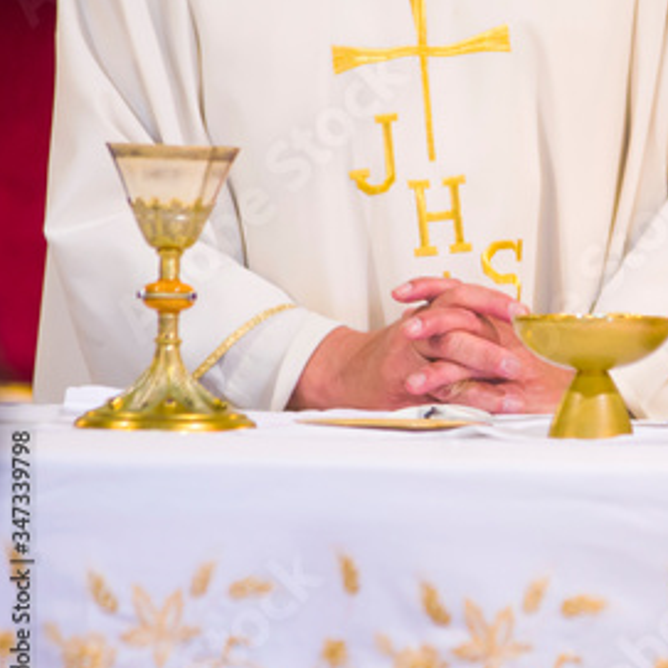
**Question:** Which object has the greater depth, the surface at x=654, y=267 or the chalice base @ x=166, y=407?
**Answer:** the surface at x=654, y=267

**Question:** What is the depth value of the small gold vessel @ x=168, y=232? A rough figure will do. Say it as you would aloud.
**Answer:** one hundred eighty-six centimetres

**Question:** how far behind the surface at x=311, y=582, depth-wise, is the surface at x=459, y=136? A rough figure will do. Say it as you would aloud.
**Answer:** ninety-six centimetres

